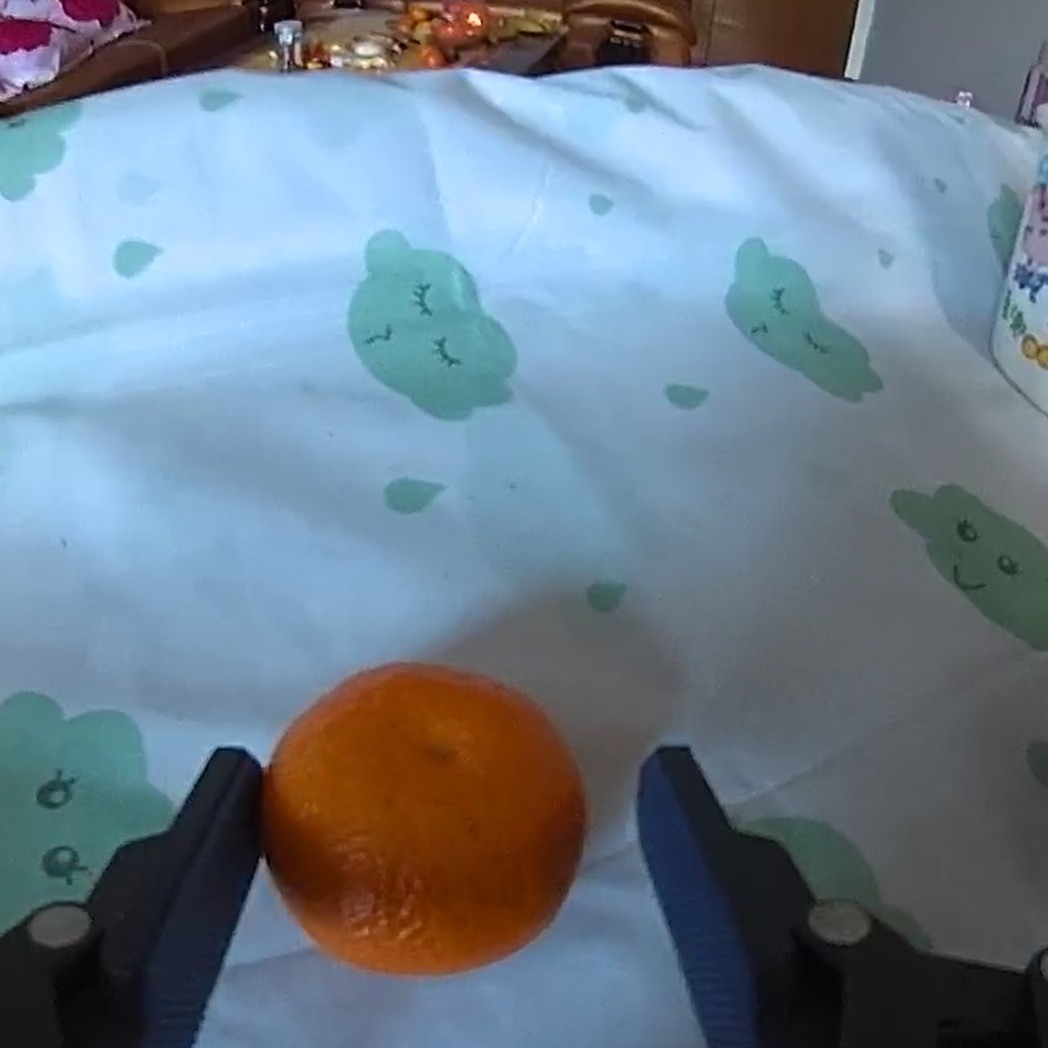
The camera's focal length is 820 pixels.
**Question:** Check whether the width of the orange at 426,805 is under 2 cm.
**Answer:** Nope

**Question:** Can you tell how far the orange at 426,805 is from the camera?
**Answer:** Approximately 10.1 cm.

